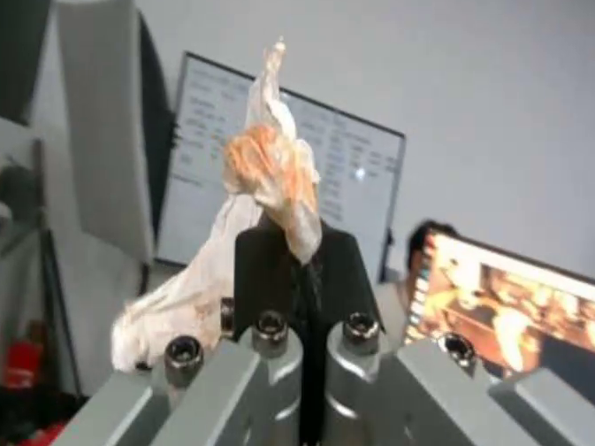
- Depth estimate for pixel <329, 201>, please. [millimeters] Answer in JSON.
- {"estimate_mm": 2933}
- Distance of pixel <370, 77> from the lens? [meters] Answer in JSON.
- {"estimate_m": 2.866}
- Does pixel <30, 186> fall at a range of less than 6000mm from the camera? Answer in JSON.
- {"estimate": true}
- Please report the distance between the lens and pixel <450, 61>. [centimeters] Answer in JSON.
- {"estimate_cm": 299.0}
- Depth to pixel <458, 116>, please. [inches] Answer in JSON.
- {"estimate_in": 119.9}
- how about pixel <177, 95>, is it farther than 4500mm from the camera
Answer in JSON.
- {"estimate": false}
